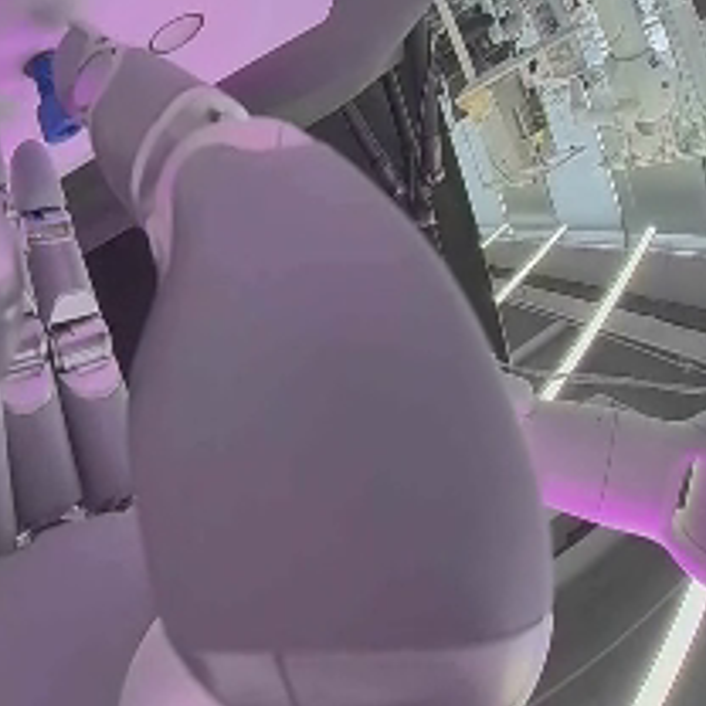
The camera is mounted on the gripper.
between point (246, 35) and point (32, 69) which is further from camera
point (246, 35)
between point (147, 28) and point (368, 147) which is further from camera
point (368, 147)
between point (147, 15) and point (198, 15) which is further from camera
point (198, 15)
Is the separation between point (11, 89) and the camera under 8cm? Answer yes or no.
No
Between point (198, 15) and point (368, 147), what's the distance? Answer in centimetres. Number only.
58.9
distance point (32, 69) and point (147, 15)
Answer in centimetres. Number only.
4.1
